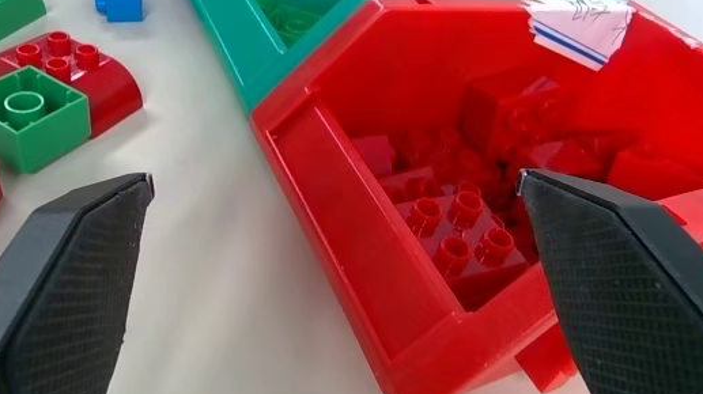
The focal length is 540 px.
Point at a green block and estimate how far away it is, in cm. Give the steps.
Position in the image: (23, 117)
Opposite edges: (7, 75), (48, 163)
Apparent size = √((48 − 7)² + (163 − 75)²) = 97 px
Actual size ≈ 3.8 cm
Distance = focal length × actual size ÷ apparent size = 540 × 3.8 ÷ 97 = 21.2 cm
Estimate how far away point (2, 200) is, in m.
0.191
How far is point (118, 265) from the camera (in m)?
0.085
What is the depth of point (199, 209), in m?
0.203
